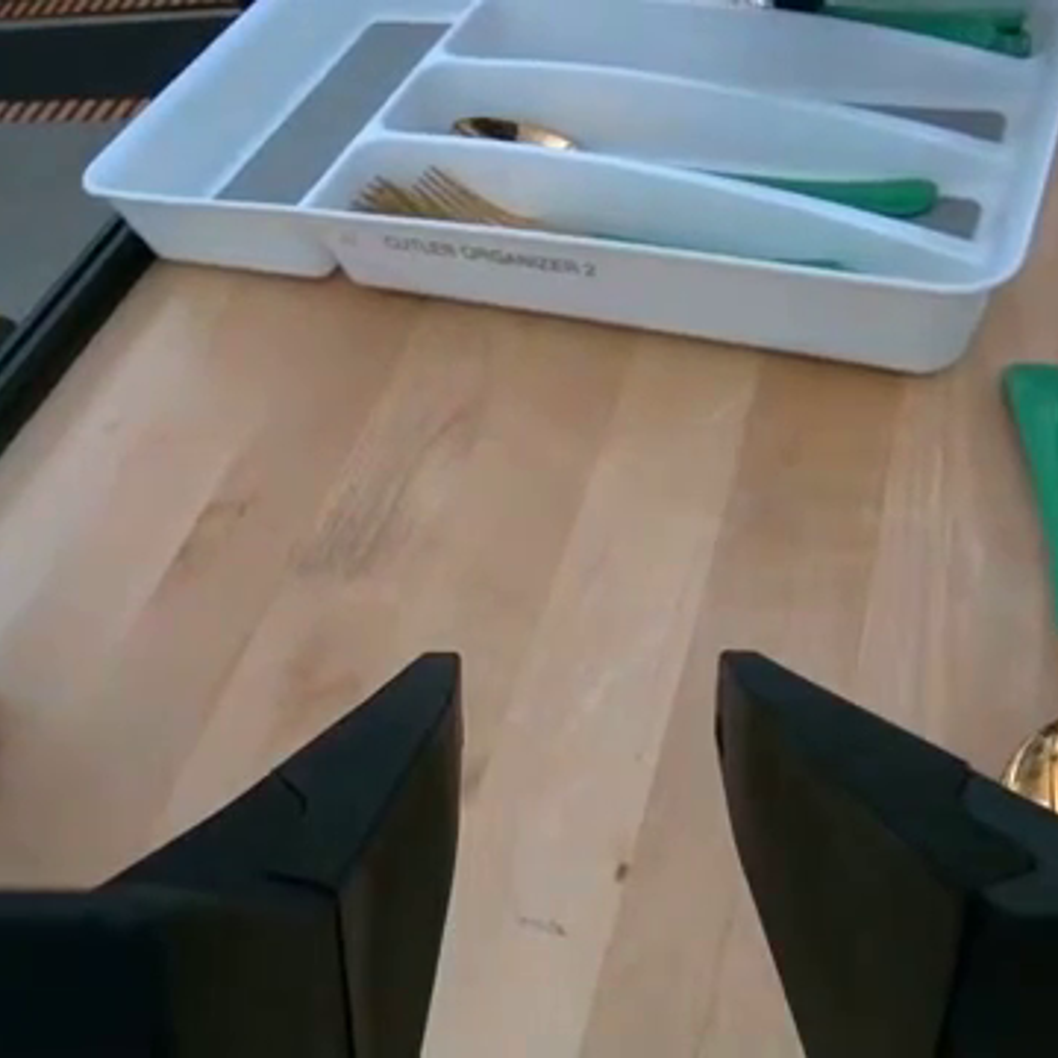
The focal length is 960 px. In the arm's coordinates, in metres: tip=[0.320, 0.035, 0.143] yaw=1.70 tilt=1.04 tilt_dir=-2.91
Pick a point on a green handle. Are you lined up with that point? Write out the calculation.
Green handle: pixel (1035, 380)
Going straight down, the gripper lands at: (676, 1013)
Error right in the picture ~ 0.137 m
Error up in the picture ~ 0.180 m
Picture right, in the arm's axes = (cos(yaw), sin(yaw)) = (cos(1.70), sin(1.70)) = (-0.129, 0.992)
Picture up, in the arm's axes = (-sin(yaw), cos(yaw)) = (-0.992, -0.129)
Move = error right * picture right + error up * picture up = 0.137 * (-0.129, 0.992) + 0.180 * (-0.992, -0.129) = (-0.196, 0.113) m
New position = tip + move = (0.320, 0.035) + (-0.196, 0.113) = (0.124, 0.148) m
Distance to move = sqrt((-0.196)**2 + 0.113**2) = 0.226 m
Lined up (within 0.02 m)? 0.226 >= 0.02, so no
